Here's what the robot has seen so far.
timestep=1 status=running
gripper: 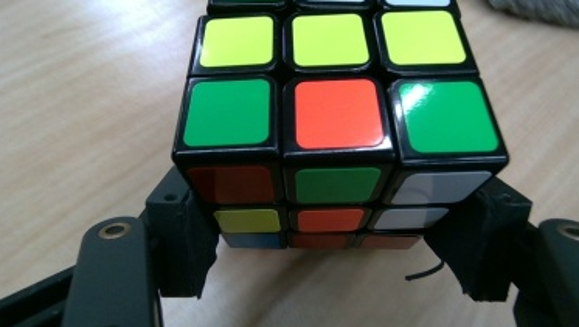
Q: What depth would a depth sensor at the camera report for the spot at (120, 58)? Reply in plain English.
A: Depth: 160 mm.
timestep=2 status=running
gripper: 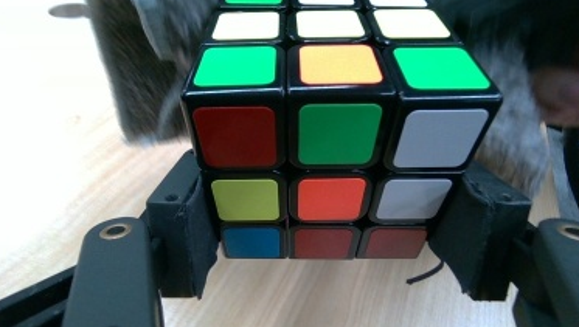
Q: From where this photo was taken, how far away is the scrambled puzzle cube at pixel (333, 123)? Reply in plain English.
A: It's roughly 68 mm from the lens.
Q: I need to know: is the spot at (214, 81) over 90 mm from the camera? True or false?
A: False
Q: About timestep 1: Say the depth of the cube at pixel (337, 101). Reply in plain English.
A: The camera is 60 mm from the cube at pixel (337, 101).
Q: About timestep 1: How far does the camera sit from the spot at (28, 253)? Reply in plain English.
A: Around 117 mm.
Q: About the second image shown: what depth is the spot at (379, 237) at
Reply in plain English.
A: That's 93 mm.
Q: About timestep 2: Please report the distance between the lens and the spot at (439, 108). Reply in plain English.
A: I'd say 65 mm.
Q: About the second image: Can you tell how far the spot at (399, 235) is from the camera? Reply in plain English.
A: The depth is 92 mm.
